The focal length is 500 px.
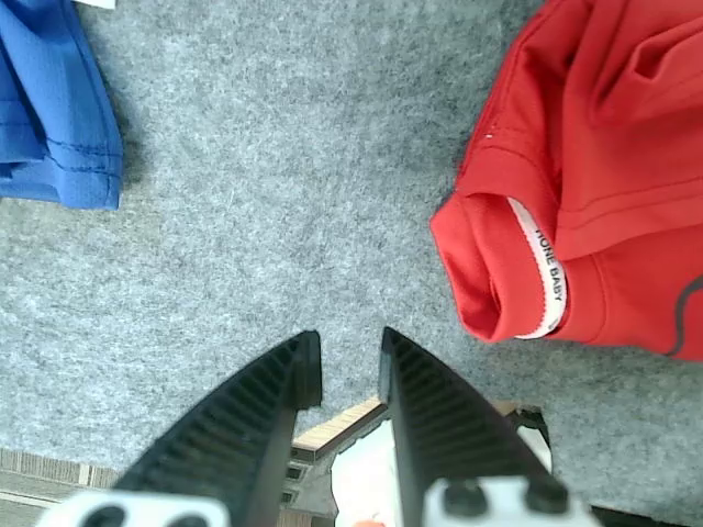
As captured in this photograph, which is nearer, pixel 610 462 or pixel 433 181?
pixel 433 181

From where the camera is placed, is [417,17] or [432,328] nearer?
[417,17]

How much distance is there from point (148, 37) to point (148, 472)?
9.8 cm

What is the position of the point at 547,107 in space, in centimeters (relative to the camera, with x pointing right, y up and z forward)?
(5.8, 4.4, 14.3)

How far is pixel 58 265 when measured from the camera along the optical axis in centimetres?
15.2

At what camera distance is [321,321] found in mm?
171

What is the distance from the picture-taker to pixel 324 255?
6.20 inches

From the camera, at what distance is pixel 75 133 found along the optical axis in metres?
0.116

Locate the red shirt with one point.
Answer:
(615, 165)

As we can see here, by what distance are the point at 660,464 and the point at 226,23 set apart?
0.257 m

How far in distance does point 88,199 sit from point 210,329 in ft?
0.201

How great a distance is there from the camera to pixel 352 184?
0.146 m

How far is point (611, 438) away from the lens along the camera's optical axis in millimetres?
217

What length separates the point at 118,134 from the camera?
0.126 metres

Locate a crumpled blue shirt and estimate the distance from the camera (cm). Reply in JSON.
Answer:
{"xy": [49, 99], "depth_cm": 11.3}

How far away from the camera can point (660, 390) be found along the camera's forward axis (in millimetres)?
203

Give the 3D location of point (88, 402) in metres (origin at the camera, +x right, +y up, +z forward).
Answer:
(-0.091, -0.051, 0.180)

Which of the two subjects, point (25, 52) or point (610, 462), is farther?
point (610, 462)

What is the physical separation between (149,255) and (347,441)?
0.111 meters
